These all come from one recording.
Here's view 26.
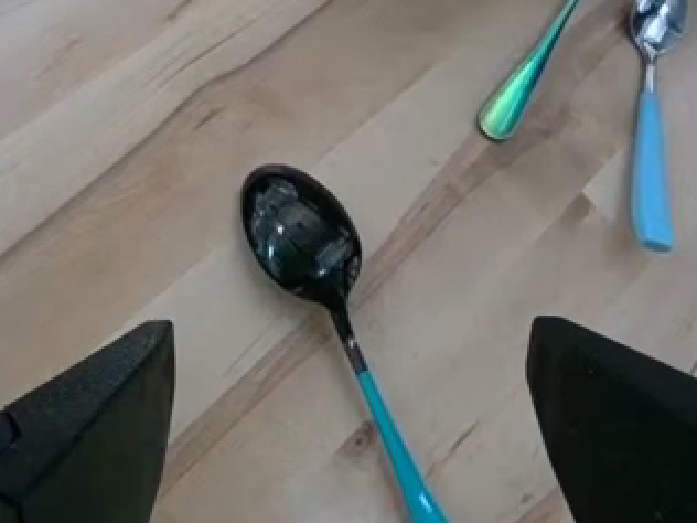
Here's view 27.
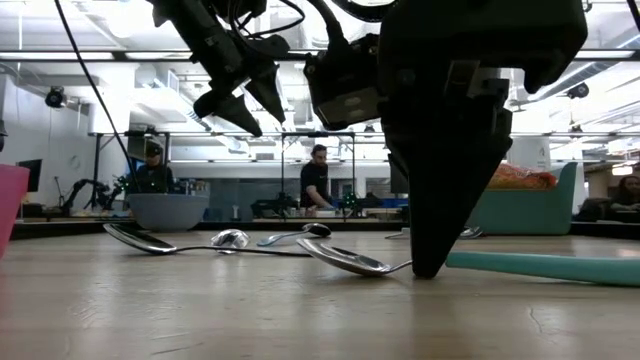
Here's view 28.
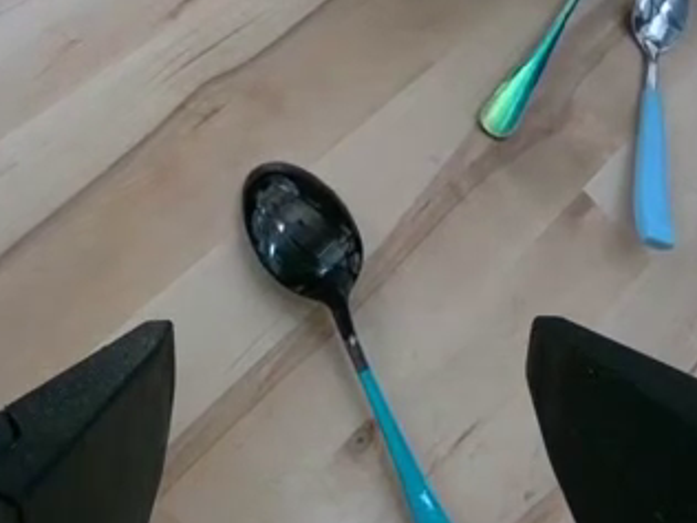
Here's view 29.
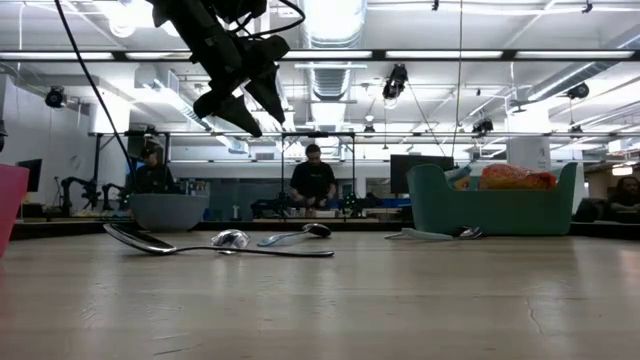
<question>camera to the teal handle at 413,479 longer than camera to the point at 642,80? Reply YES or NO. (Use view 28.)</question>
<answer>NO</answer>
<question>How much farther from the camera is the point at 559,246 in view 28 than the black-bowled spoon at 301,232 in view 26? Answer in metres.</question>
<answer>0.05 metres</answer>
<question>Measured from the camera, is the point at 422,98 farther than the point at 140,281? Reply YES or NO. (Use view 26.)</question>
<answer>YES</answer>
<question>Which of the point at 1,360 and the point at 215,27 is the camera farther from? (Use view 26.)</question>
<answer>the point at 215,27</answer>
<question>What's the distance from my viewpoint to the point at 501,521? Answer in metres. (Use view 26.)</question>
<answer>~0.28 metres</answer>
